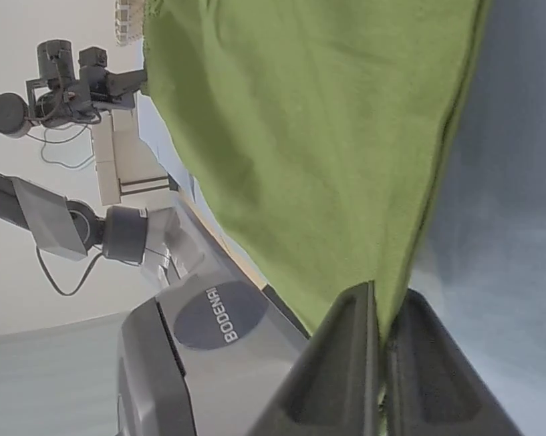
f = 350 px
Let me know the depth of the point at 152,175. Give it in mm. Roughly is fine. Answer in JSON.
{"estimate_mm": 3610}
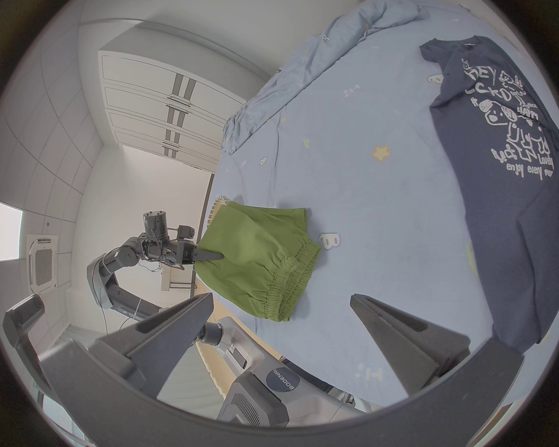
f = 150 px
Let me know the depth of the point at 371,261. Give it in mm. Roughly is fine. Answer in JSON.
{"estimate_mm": 217}
